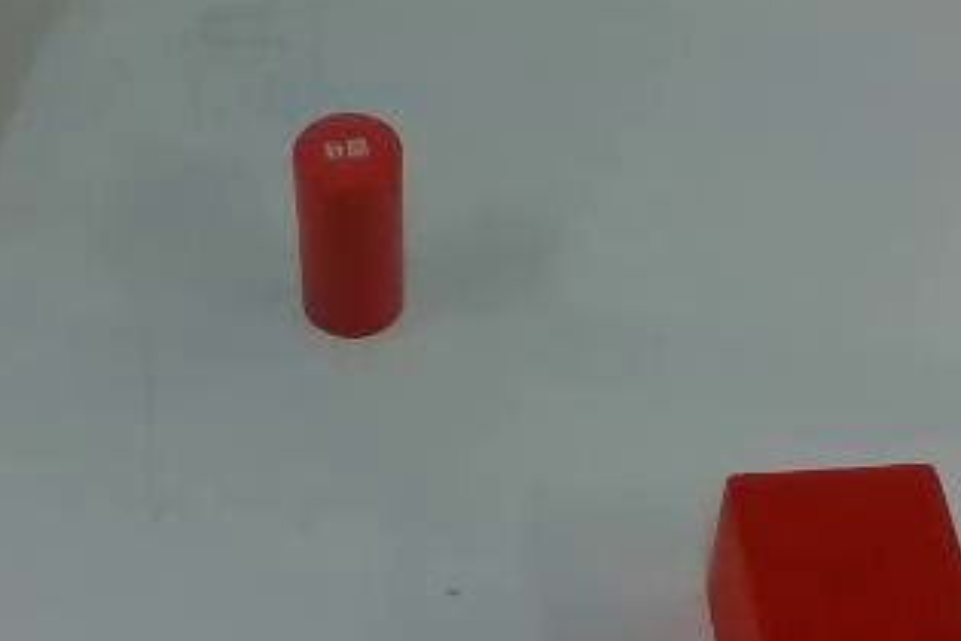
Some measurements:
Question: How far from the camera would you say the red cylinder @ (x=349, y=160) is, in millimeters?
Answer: roughly 469 millimeters

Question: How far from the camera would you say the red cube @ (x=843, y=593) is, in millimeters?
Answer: roughly 394 millimeters

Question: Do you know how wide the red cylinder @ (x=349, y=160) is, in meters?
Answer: roughly 0.027 meters

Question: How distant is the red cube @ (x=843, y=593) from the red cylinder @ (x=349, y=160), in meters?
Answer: roughly 0.164 meters

